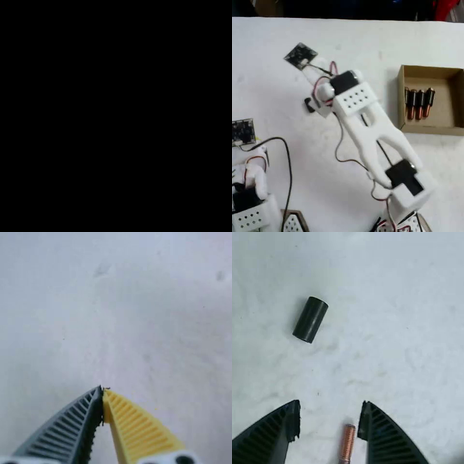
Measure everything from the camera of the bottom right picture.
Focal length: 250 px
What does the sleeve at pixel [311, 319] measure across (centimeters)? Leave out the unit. 1.7
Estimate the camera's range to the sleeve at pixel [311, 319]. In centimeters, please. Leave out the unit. 19.9
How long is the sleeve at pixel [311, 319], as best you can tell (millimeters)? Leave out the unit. 34
